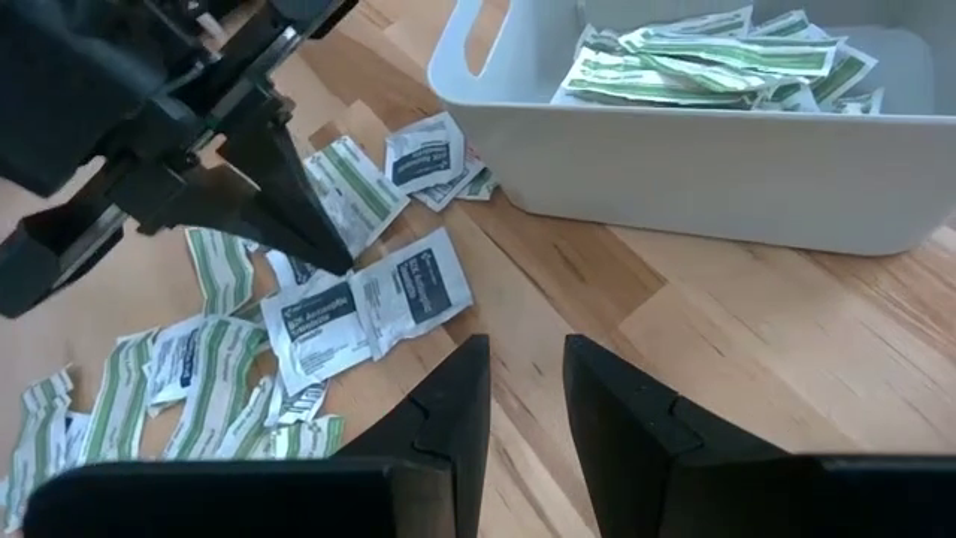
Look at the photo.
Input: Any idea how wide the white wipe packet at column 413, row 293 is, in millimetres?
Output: 55 millimetres
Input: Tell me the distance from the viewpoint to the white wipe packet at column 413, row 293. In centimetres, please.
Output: 23.8 centimetres
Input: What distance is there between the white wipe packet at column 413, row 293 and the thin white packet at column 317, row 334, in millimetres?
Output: 54 millimetres
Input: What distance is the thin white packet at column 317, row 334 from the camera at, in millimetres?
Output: 242 millimetres
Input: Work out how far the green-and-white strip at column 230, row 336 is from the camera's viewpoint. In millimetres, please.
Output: 255 millimetres
